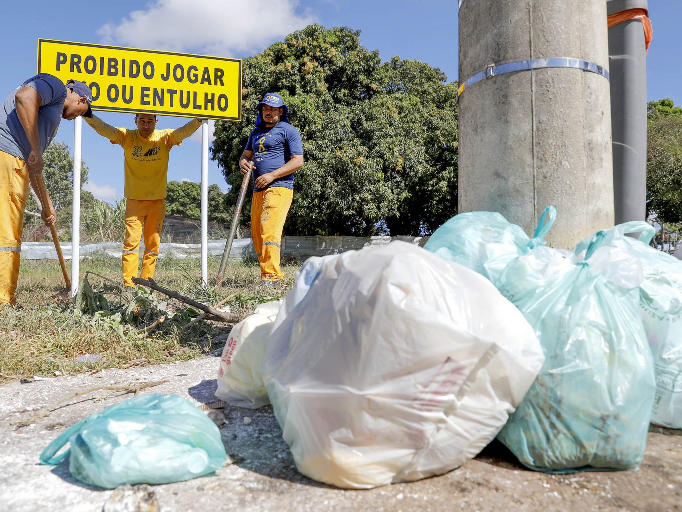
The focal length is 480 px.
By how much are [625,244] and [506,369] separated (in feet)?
2.37

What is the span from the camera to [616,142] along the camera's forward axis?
2.78 metres

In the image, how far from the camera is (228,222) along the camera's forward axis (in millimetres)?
21409

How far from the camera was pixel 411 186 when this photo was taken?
45.5ft

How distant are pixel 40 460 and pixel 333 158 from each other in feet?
34.7

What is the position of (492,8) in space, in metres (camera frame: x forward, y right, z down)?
(2.02, 0.63, -1.03)

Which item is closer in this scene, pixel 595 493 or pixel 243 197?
pixel 595 493

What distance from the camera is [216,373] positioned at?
93.1 inches

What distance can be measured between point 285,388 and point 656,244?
20312 mm

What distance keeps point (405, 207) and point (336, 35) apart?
5.11 meters

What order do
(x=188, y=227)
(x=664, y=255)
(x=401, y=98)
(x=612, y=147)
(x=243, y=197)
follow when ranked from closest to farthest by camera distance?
1. (x=664, y=255)
2. (x=612, y=147)
3. (x=243, y=197)
4. (x=401, y=98)
5. (x=188, y=227)

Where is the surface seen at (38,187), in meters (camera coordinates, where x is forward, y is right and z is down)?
(3.50, -2.26, -0.51)

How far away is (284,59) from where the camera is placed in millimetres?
12653

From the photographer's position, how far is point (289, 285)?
14.5ft

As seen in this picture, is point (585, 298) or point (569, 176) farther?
point (569, 176)

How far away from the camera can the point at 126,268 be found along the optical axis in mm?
4310

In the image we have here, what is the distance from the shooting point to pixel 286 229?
13.8 meters

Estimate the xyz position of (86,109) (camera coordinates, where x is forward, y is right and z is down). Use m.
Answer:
(3.66, -1.98, -1.14)

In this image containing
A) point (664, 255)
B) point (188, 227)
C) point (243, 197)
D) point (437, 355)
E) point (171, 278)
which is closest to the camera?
point (437, 355)

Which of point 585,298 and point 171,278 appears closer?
point 585,298

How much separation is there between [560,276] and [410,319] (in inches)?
22.2

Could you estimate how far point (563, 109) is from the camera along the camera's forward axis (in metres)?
1.94

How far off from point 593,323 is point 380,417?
0.65 meters
